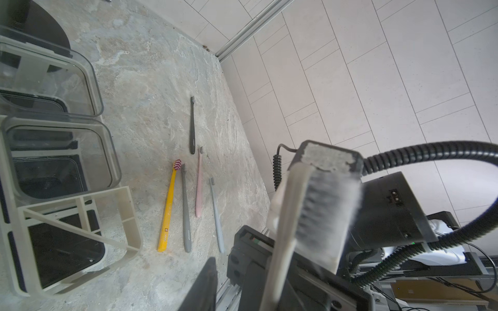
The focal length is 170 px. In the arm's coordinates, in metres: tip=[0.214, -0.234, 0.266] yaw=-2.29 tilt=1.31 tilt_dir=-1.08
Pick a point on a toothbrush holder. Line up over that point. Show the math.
Toothbrush holder: at (131, 207)
Going straight down, the gripper lands at: (78, 286)
Error right in the picture ≈ -0.014 m (as if seen from straight overhead; perspective puts the point's pixel right of the landing spot)
Error up in the picture ≈ 0.063 m
Picture right, in the arm's axes = (cos(yaw), sin(yaw)) = (cos(-2.29), sin(-2.29)) = (-0.659, -0.752)
Picture up, in the arm's axes = (-sin(yaw), cos(yaw)) = (0.752, -0.659)
Move = error right × picture right + error up × picture up = -0.014 × (-0.659, -0.752) + 0.063 × (0.752, -0.659) = (0.057, -0.031) m
Target = tip + move = (0.214, -0.234) + (0.057, -0.031) = (0.271, -0.265) m
Distance to move = √(0.057² + (-0.031)²) = 0.065 m
Lined up to begin with (within 0.02 m)? 0.065 ≥ 0.02, so no
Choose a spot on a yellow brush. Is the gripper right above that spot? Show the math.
Yellow brush: at (168, 207)
Going straight down, the gripper lands at: (78, 286)
Error right in the picture ≈ 0.086 m
Error up in the picture ≈ 0.128 m
Picture right, in the arm's axes = (cos(yaw), sin(yaw)) = (cos(-2.29), sin(-2.29)) = (-0.659, -0.752)
Picture up, in the arm's axes = (-sin(yaw), cos(yaw)) = (0.752, -0.659)
Move = error right × picture right + error up × picture up = 0.086 × (-0.659, -0.752) + 0.128 × (0.752, -0.659) = (0.040, -0.149) m
Target = tip + move = (0.214, -0.234) + (0.040, -0.149) = (0.254, -0.383) m
Distance to move = √(0.040² + (-0.149)²) = 0.154 m
Lined up (within 0.02 m)? 0.154 ≥ 0.02, so no
